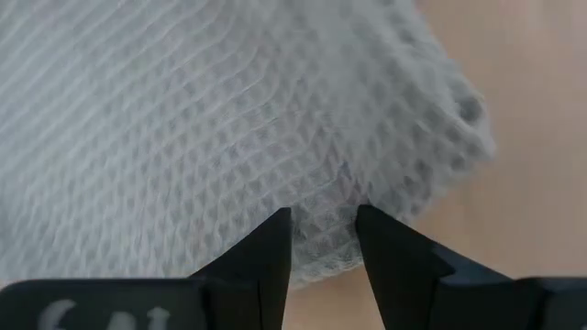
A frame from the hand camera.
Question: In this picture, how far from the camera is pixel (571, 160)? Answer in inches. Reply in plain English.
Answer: The depth of pixel (571, 160) is 3.9 inches.

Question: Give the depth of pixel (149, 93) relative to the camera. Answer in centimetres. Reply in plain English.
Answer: The camera sees pixel (149, 93) at a depth of 12.5 centimetres.

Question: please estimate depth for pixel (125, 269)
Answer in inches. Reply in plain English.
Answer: The distance from the camera to pixel (125, 269) is 5.0 inches.

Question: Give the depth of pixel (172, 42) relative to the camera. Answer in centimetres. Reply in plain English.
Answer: In camera coordinates, pixel (172, 42) has a depth of 12.1 centimetres.

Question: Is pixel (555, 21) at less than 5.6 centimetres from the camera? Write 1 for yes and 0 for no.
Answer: 0

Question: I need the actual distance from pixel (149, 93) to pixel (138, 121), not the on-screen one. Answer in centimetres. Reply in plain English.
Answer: Pixel (149, 93) and pixel (138, 121) sit about 1.3 centimetres from each other.

